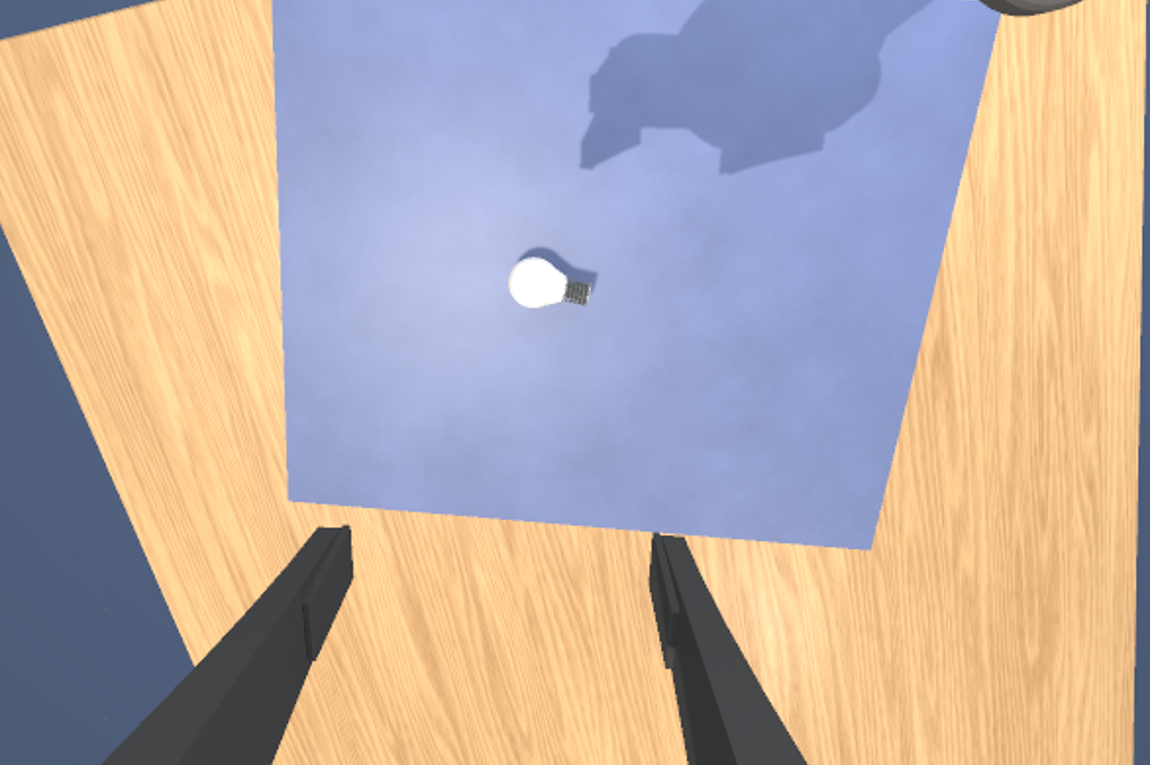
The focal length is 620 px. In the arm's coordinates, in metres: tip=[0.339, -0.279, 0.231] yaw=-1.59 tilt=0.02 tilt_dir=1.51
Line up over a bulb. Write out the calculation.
Bulb: pixel (544, 285)
Where the gripper would land: (545, 282)
Offset right in the image ≈ 0.000 m
Offset up in the image ≈ -0.002 m
Image right, in the arm's axes = (cos(yaw), sin(yaw)) = (cos(-1.59), sin(-1.59)) = (-0.019, -1.000)
Image up, in the arm's axes = (-sin(yaw), cos(yaw)) = (1.000, -0.019)
Move = offset right × image right + offset up × image up = 0.000 × (-0.019, -1.000) + (-0.002) × (1.000, -0.019) = (-0.002, 0.000) m
Goal = tip + move = (0.339, -0.279) + (-0.002, 0.000) = (0.337, -0.279) m
Length of the move = √((-0.002)² + 0.000²) = 0.002 m
Lined up before the move (within 0.02 m)? 0.002 < 0.02, so yes
